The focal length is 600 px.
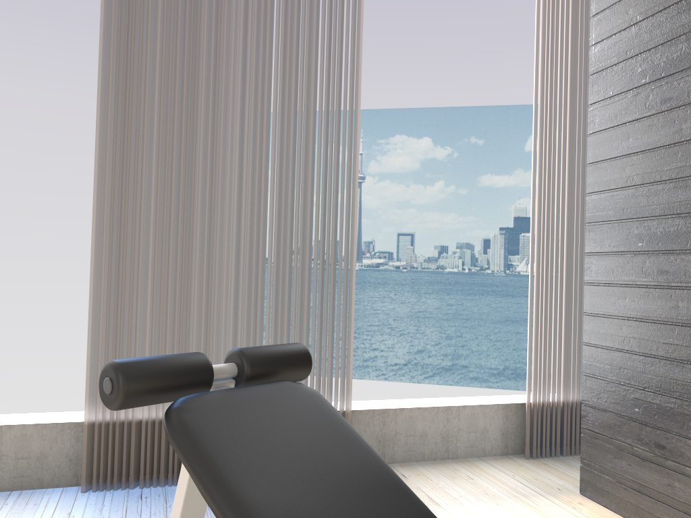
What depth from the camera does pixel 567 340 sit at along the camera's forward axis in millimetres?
3045

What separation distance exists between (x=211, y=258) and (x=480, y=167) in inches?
1186

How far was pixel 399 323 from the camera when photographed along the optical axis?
31935 mm

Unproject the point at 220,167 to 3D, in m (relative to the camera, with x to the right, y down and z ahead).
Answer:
(-0.53, -0.39, 2.53)

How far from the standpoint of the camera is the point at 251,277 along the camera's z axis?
2.61 metres

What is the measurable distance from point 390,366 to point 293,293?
98.5 ft

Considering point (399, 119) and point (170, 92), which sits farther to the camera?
point (399, 119)

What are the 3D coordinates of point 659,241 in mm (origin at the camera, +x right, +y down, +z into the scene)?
(1134, -65, 2161)

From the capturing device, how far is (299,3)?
268cm

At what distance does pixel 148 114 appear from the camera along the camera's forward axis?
8.06ft

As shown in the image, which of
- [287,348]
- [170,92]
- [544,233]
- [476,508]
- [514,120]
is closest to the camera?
[287,348]

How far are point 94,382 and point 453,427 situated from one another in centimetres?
166

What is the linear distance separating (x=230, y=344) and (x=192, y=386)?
1514mm

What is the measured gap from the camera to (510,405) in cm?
303

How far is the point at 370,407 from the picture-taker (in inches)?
112

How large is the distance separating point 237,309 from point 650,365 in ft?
5.38

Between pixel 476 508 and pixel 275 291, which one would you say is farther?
pixel 275 291

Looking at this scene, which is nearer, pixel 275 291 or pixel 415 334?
pixel 275 291

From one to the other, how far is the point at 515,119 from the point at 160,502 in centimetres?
3127

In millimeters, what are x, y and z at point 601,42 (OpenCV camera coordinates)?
(1066, -900, 2491)

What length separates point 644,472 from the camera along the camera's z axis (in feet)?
7.19

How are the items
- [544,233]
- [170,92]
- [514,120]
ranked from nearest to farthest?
1. [170,92]
2. [544,233]
3. [514,120]

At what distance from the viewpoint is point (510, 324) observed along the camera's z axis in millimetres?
30707
